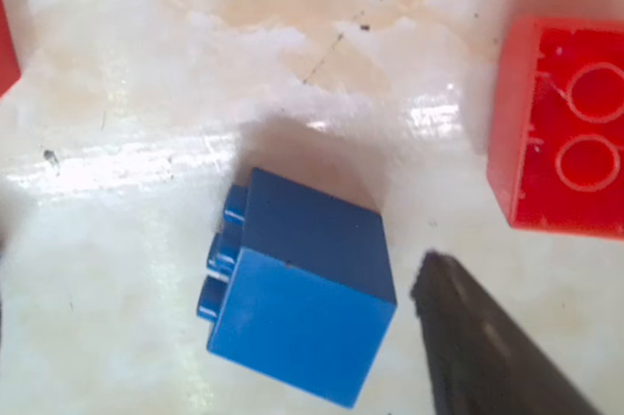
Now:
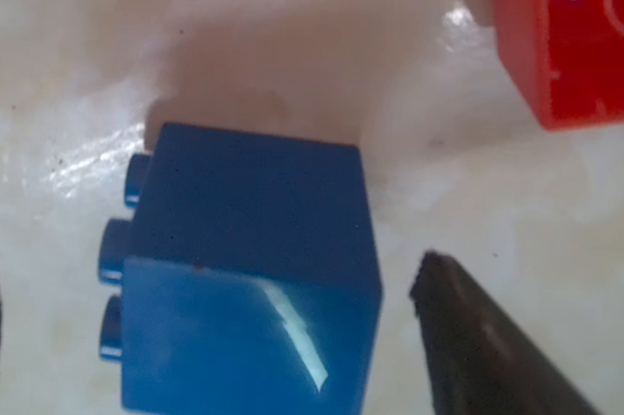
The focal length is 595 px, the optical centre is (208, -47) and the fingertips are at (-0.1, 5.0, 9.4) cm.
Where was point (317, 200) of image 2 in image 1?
[356, 241]
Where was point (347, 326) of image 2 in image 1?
[368, 325]
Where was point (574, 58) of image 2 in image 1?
[533, 188]
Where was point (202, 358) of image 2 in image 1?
[273, 324]
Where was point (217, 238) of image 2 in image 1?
[296, 249]
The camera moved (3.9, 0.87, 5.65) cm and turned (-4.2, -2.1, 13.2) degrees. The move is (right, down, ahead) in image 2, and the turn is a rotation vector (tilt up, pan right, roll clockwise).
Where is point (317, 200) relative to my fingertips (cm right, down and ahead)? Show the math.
Match in image 1: (356, 241)
Lens distortion: small
Without the rotation = (356, 241) rotated by (4.2, 2.1, -13.2) degrees = (431, 150)
Shift in x = 431 - 317 = 114 px
Pixels from centre = 431 - 208 = 223 px
Depth = (focal length · move right - pixels from centre · move ahead) / shift = (595 · 3.9 - 223 · 5.65) / 114 = (2320.5 - 1259.95) / 114 = 1060.55 / 114 = 9.3 cm
Right of the camera ≈ 1.7 cm
Down from the camera ≈ 3.6 cm
Offset = (right, down, depth) - fingertips = (1.7, 3.6, 9.3) - (-0.1, 5.0, 9.4) = (1.8, -1.4, -0.1) cm
Is that point where the fingertips would close? maybe
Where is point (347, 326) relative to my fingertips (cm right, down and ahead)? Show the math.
Match in image 1: (368, 325)
Lens distortion: small
Without the rotation = (368, 325) rotated by (4.2, 2.1, -13.2) degrees = (459, 225)
Shift in x = 459 - 347 = 112 px
Pixels from centre = 459 - 208 = 251 px
Depth = (focal length · move right - pixels from centre · move ahead) / shift = (595 · 3.9 - 251 · 5.65) / 112 = (2320.5 - 1418.15) / 112 = 902.35 / 112 = 8.1 cm
Right of the camera ≈ 1.9 cm
Down from the camera ≈ 4.7 cm
Offset = (right, down, depth) - fingertips = (1.9, 4.7, 8.1) - (-0.1, 5.0, 9.4) = (2.0, -0.3, -1.3) cm
Is that point where the fingertips would close? yes
